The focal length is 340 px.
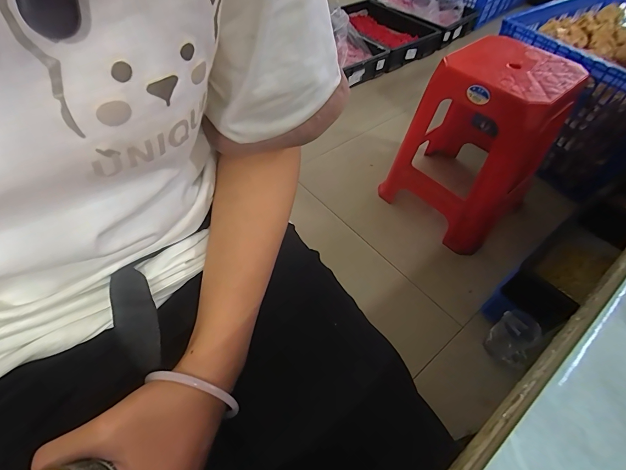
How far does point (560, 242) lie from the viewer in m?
1.06

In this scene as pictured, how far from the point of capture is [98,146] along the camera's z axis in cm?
15.0

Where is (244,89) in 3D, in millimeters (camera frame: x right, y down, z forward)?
(-43, -91, 210)

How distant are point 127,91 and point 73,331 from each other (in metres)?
0.16

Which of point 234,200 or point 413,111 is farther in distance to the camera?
point 413,111

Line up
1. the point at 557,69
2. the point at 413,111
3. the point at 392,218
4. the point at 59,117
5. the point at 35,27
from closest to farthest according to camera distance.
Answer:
the point at 35,27
the point at 59,117
the point at 557,69
the point at 392,218
the point at 413,111

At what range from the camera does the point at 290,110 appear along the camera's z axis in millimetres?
234

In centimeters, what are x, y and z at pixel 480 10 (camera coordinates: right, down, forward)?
(109.7, -147.5, 221.3)

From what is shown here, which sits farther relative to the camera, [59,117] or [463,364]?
[463,364]

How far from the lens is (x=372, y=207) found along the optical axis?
1.27 m

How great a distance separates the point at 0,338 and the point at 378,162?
1.28 m

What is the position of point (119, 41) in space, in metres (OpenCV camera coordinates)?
(-0.077, -0.077, 0.134)

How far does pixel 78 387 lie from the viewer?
0.22 metres

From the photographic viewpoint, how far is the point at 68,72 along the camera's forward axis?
0.437ft

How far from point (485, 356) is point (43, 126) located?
101.9 cm

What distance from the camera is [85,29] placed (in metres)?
0.13

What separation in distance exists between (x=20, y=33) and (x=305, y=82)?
14.4cm

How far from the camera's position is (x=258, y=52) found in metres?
0.19

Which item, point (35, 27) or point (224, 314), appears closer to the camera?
point (35, 27)

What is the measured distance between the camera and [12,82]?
5.08 inches

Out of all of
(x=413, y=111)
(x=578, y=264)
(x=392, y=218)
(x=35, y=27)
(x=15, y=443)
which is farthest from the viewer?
(x=413, y=111)

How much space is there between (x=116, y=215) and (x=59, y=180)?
1.55 inches

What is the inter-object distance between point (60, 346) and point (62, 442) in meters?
0.06
